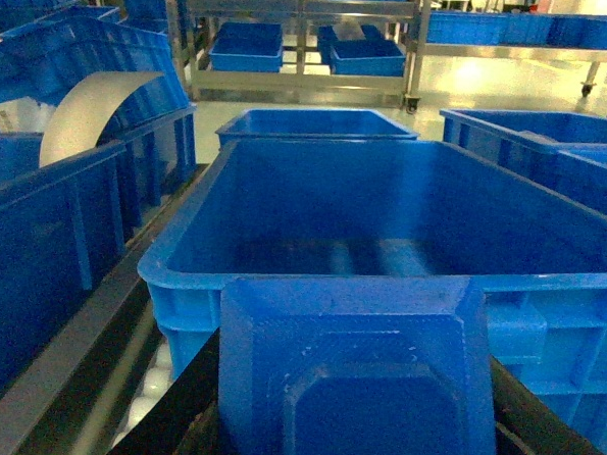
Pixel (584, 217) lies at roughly 0.32 metres from the camera.
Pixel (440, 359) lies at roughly 0.06 metres from the camera.
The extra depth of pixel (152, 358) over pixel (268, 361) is 0.36 metres.
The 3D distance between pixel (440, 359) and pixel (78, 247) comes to 0.49 metres.
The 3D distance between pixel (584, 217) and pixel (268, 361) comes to 0.34 metres.
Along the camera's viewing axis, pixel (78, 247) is 0.47 metres out.
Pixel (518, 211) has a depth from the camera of 0.40 metres.
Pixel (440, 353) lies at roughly 0.06 metres from the camera.
